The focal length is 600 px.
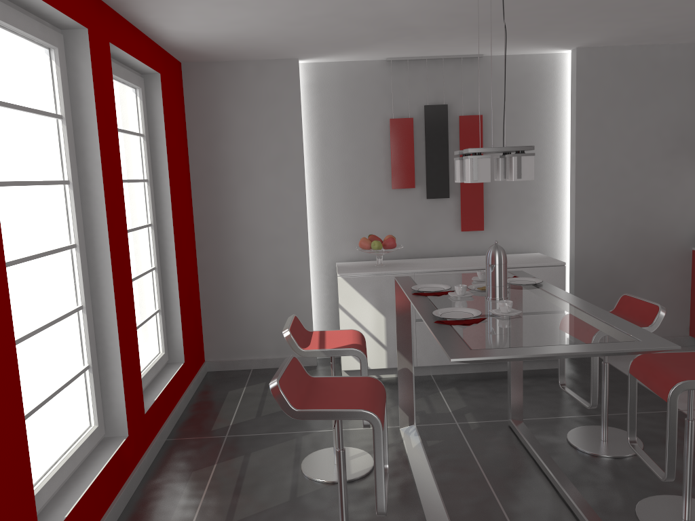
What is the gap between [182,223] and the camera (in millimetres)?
4659

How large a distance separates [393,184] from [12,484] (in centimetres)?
380

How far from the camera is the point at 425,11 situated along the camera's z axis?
365 cm

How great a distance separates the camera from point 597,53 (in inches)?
197

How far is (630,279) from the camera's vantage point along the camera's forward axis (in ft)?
17.3

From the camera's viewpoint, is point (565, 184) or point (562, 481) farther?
point (565, 184)

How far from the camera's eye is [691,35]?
4.71 meters

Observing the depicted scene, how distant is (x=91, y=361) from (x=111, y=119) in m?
1.28

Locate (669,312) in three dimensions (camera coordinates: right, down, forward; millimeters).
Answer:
(2848, 459, 5323)

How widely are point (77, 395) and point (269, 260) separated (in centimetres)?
240

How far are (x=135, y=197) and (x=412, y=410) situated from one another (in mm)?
2264

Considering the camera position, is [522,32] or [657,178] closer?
[522,32]

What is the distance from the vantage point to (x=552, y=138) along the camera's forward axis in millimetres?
5287

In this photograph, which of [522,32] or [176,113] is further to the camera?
[176,113]

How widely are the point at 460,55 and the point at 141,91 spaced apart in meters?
2.62

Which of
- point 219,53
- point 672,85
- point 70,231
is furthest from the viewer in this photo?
point 672,85

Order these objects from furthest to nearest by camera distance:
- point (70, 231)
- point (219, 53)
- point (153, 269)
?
point (219, 53)
point (153, 269)
point (70, 231)

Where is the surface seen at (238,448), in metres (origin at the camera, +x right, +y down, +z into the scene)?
(-0.67, 1.16, 3.71)

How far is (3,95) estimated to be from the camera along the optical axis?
237 cm

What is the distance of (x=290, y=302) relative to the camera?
5191 mm

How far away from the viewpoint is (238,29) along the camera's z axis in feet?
12.8

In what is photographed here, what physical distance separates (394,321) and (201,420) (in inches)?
64.1

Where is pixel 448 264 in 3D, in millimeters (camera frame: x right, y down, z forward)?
(830, 31, 4922)
